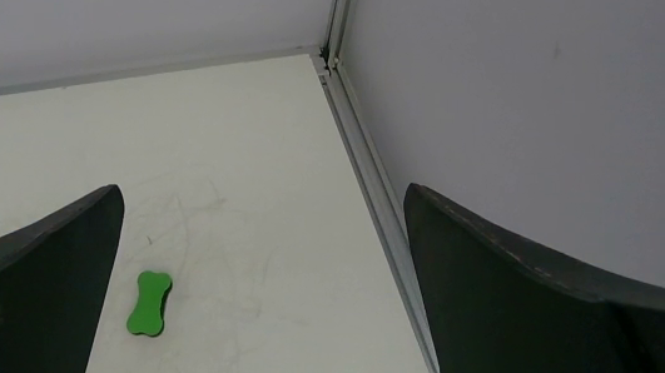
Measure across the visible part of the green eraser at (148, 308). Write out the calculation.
Real span ≈ 6.8 cm
Opposite edges: (143, 334), (155, 274)
Apparent span = √((155 − 143)² + (334 − 274)²) = 61 px
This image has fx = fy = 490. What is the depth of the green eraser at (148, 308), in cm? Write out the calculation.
Distance from the camera = focal length × real span ÷ apparent span = 490 × 6.8 ÷ 61 = 54.6 cm
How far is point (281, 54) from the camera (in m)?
0.83
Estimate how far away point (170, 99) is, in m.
0.77
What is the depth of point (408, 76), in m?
0.62
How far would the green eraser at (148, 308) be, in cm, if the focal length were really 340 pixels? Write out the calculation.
Distance from the camera = focal length × real span ÷ apparent span = 340 × 6.8 ÷ 61 = 37.9 cm
